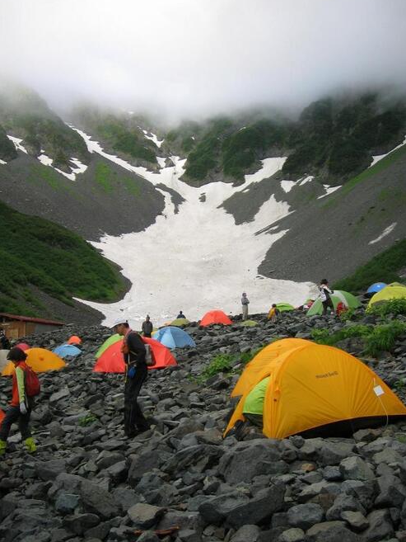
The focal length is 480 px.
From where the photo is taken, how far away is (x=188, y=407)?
1170 cm

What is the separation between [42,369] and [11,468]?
13336 millimetres

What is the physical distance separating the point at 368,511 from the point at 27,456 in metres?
6.84

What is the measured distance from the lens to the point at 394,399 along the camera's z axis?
866cm

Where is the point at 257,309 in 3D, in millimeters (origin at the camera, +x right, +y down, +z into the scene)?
(6192, 4413, 54655)

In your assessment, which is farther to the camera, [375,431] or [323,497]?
[375,431]

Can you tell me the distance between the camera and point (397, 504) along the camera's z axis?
16.5 feet

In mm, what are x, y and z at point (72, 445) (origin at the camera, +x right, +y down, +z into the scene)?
(-2781, 3692, 10228)

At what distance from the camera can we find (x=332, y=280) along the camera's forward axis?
193 ft

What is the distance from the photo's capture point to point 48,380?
60.4 feet

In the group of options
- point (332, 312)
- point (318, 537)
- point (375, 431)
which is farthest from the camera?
point (332, 312)

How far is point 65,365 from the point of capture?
75.7ft

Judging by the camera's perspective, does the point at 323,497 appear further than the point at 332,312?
No

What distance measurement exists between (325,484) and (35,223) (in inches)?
3108

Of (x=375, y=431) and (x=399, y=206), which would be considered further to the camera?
(x=399, y=206)

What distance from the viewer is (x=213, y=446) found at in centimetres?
750

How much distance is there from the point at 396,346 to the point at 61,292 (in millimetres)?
50391

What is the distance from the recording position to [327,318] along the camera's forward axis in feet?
67.7

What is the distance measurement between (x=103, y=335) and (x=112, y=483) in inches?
1123

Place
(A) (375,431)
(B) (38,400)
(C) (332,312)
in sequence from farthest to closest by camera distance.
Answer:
1. (C) (332,312)
2. (B) (38,400)
3. (A) (375,431)

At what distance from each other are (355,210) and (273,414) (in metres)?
73.2

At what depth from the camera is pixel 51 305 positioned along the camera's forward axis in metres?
52.5

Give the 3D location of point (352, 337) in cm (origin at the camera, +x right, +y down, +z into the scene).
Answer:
(431, 192, 1380)
